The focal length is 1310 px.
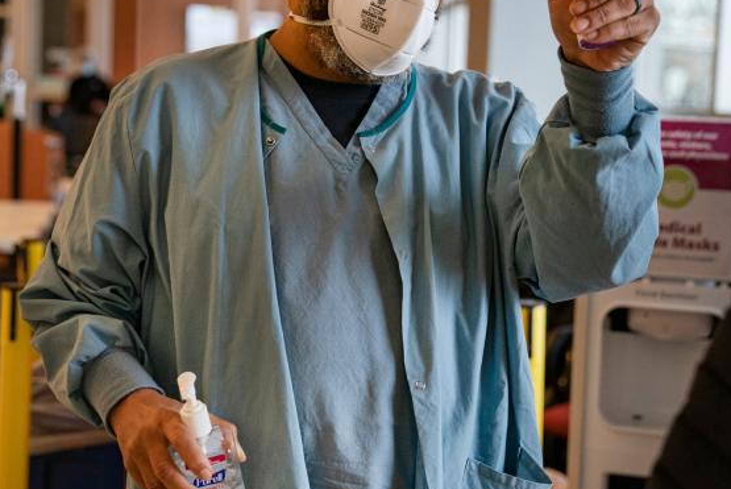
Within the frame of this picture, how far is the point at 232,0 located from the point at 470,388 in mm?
11963

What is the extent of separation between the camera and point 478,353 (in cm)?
161

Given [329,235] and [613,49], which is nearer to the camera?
[613,49]

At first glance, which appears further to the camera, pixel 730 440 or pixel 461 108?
pixel 461 108

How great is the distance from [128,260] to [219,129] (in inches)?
8.0

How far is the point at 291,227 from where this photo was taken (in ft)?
5.20

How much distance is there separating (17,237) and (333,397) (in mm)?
3993

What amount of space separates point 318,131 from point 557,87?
8.48 feet

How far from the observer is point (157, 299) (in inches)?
65.4

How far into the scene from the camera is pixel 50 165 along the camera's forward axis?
7.98m

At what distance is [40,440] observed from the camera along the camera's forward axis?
3011 mm

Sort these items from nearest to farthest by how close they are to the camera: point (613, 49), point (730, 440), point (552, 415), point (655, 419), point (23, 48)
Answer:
point (730, 440) → point (613, 49) → point (655, 419) → point (552, 415) → point (23, 48)

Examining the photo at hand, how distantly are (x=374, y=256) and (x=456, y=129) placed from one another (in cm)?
20

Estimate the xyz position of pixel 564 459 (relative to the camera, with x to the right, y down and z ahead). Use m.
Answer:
(0.55, 0.59, 3.66)

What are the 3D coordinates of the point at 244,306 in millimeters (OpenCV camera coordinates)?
(-144, 73, 1553)

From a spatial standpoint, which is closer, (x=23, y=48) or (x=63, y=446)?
(x=63, y=446)

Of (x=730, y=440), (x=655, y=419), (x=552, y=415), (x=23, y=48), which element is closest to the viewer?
(x=730, y=440)

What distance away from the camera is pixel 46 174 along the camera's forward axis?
7909 millimetres

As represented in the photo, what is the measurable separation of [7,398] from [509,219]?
1688 mm

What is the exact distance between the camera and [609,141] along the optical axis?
4.52 ft

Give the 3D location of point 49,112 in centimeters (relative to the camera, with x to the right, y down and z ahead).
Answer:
(-305, -127, 1252)

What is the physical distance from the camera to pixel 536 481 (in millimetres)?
1652

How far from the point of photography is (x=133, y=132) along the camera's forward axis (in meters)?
1.63
